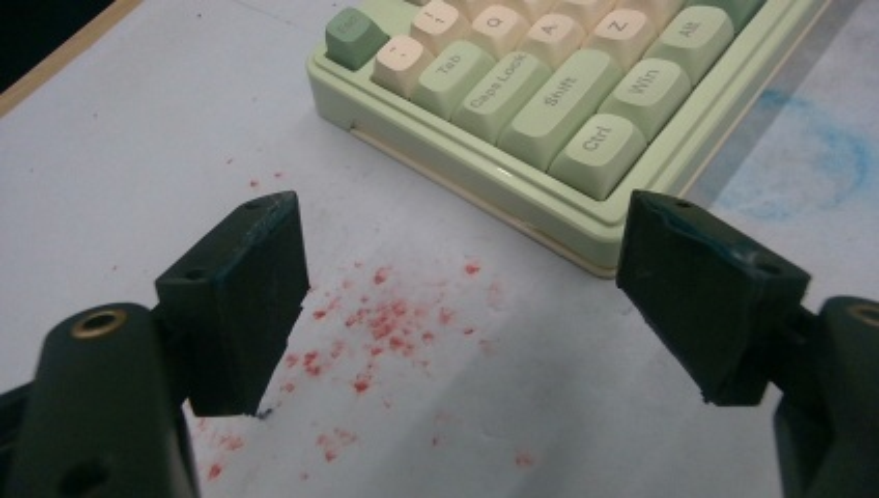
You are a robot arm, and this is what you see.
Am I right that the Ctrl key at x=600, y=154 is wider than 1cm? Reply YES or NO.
YES
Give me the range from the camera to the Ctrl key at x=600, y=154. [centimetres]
about 11.9cm
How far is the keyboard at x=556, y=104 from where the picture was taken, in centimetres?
about 13.0cm
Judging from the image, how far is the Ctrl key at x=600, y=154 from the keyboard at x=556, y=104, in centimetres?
about 2.2cm
